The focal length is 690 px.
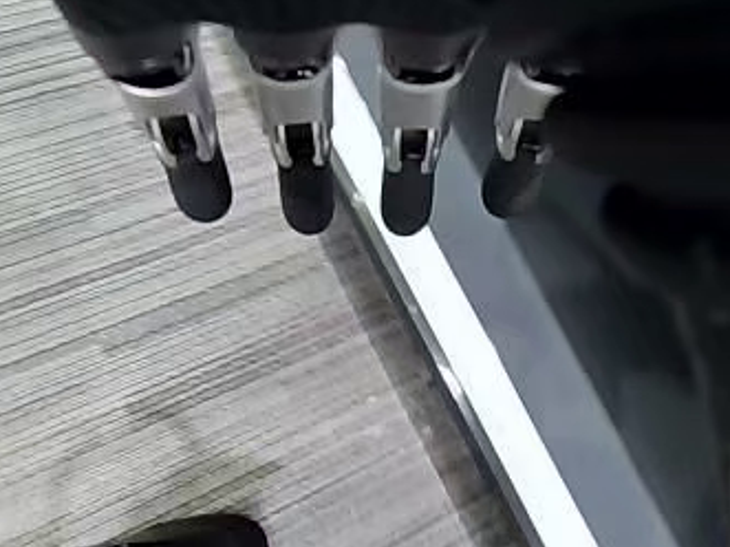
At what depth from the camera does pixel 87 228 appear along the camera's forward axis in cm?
66.2

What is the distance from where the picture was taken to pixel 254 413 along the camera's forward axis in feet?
2.07

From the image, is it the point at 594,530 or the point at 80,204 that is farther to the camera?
the point at 80,204

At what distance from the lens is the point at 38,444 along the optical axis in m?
0.58

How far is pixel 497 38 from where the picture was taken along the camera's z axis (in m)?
0.07

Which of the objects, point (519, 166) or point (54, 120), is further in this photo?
point (54, 120)

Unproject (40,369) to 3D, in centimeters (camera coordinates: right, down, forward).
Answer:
(-27.9, 8.5, 60.5)

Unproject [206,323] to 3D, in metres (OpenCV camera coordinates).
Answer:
(-0.148, 0.048, 0.652)

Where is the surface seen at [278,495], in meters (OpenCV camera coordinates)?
(-0.079, 0.201, 0.606)

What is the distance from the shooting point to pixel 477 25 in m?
0.07

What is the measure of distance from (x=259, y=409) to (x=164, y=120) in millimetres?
506

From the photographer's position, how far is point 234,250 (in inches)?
26.94

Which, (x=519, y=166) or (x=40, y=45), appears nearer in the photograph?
(x=519, y=166)

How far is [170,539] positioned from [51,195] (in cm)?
33.5

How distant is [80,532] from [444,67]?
557mm

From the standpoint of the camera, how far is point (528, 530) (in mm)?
498

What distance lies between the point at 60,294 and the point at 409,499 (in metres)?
0.37

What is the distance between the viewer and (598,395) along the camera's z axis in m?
0.55

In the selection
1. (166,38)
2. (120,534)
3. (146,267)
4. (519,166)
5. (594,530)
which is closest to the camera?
(166,38)

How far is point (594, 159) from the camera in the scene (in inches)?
2.45

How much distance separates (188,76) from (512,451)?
0.44 meters

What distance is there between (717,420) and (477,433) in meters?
0.46

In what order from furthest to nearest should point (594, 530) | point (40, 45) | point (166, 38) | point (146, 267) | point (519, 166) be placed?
point (40, 45) > point (146, 267) > point (594, 530) > point (519, 166) > point (166, 38)
